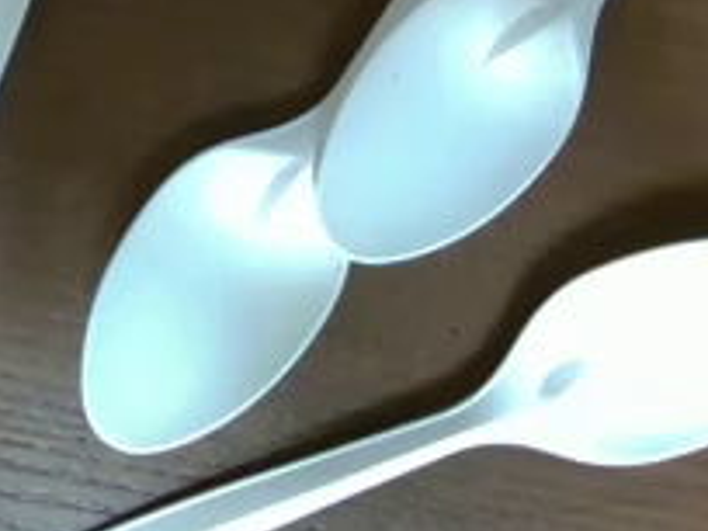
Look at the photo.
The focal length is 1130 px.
Input: what depth is pixel (359, 12) at
[millimeters] No need to be exact. Spell it out.
Output: two hundred seven millimetres
Input: Straight-line distance, pixel (359, 12) to pixel (237, 404) in millimeters? No need to be exact. Spell it out.
Output: seventy-five millimetres
Input: What is the direct line distance between pixel (168, 116) and pixel (57, 268) in millimeters? No need to be exact. Spell it out.
Output: thirty-five millimetres
Input: For this image, determine the depth of pixel (445, 411). [millimeters] No need to be exact. Spell it out.
Output: two hundred ten millimetres
Input: Looking at this photo, what's the depth of pixel (57, 268) in millimeters? No need to be exact. Spell it out.
Output: two hundred two millimetres
